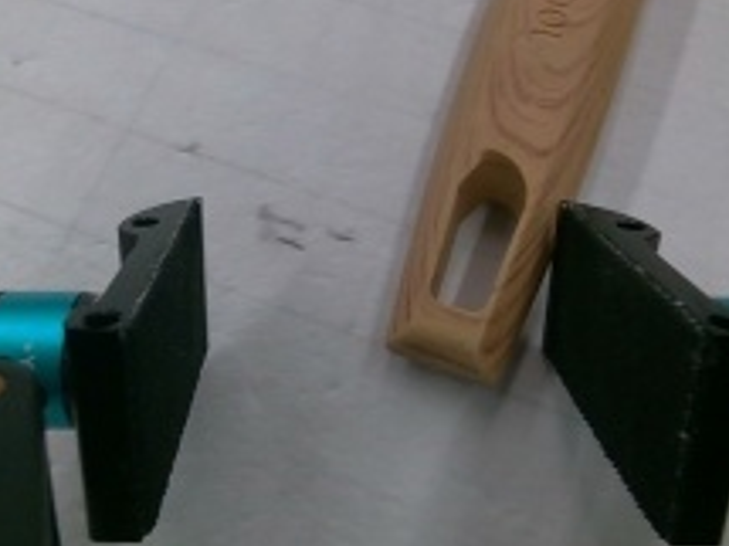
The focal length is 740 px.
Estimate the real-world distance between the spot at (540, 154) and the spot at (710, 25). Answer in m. 0.062 m
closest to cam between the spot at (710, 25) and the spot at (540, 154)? The spot at (540, 154)
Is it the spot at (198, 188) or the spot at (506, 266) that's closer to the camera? The spot at (506, 266)
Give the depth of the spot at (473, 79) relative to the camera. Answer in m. 0.115 m
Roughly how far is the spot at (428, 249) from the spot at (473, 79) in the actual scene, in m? 0.029 m
